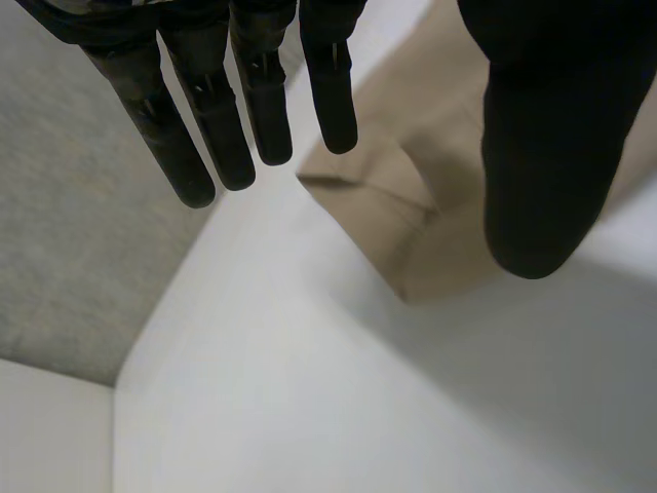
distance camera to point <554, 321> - 6.3 inches
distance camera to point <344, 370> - 9.2 inches
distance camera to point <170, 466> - 13.4 inches
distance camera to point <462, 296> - 7.7 inches
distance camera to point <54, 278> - 21.3 inches
